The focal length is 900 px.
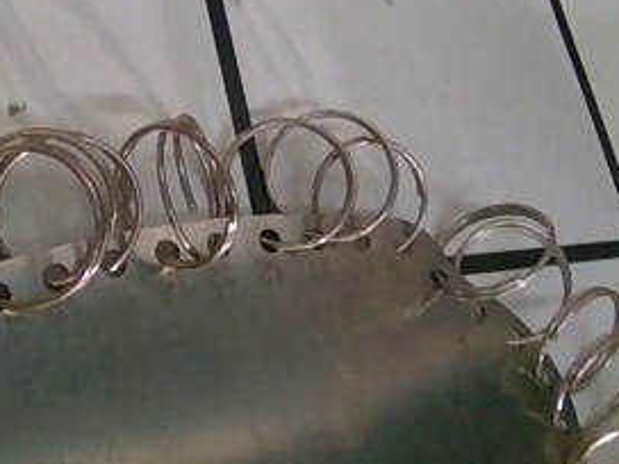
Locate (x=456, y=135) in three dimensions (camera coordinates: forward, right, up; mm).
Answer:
(190, 30, 20)

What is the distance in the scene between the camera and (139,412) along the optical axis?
12.9cm

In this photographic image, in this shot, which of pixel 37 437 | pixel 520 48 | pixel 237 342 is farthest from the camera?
pixel 520 48

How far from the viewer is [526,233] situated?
0.193 m

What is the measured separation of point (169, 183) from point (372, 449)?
0.054 metres

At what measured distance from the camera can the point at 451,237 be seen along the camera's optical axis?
17.9cm

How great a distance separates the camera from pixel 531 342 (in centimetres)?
17.8

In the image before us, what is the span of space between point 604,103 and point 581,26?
0.069 feet

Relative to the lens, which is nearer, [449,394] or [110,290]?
[110,290]

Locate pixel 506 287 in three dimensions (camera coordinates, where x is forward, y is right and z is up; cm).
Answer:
(18.2, 3.7, -1.0)

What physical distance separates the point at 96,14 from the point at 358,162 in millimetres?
56

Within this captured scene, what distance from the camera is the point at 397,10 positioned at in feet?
0.629

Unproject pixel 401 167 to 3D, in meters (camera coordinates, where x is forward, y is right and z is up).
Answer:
(0.179, 0.017, 0.013)

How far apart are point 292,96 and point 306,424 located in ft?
0.196

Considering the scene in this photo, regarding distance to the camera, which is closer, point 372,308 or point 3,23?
point 3,23

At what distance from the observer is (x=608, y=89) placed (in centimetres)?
22.6

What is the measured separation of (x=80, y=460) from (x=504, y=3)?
147 mm

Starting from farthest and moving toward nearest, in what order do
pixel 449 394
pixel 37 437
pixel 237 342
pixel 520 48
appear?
pixel 520 48
pixel 449 394
pixel 237 342
pixel 37 437

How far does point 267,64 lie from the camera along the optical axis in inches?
6.56

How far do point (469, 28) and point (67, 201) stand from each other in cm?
10.8

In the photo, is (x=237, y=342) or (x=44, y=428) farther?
(x=237, y=342)

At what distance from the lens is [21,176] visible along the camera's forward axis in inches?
5.16

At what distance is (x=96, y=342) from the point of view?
0.415 ft
